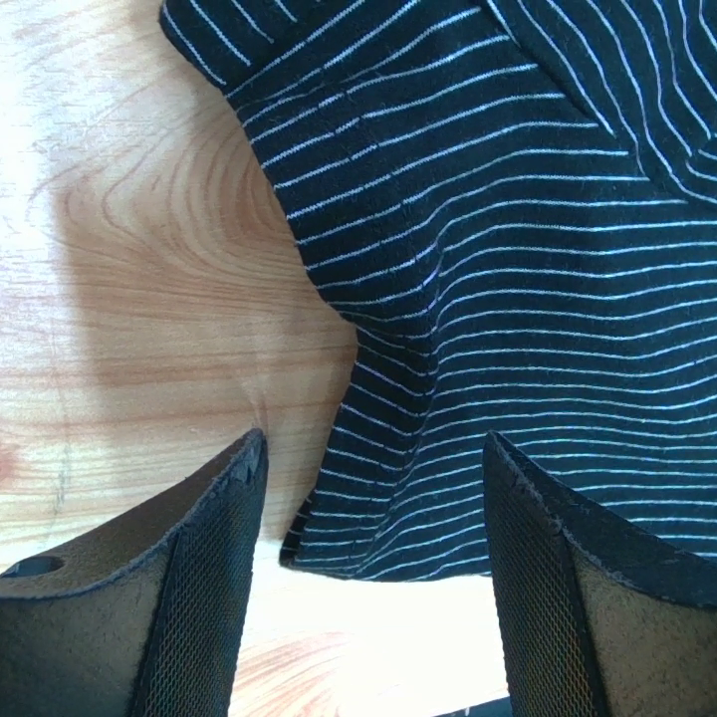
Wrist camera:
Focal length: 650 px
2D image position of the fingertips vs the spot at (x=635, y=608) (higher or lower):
higher
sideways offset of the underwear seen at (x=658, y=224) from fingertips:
right: 2.7 in
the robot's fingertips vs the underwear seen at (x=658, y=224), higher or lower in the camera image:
lower
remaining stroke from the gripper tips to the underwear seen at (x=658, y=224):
1.8 in
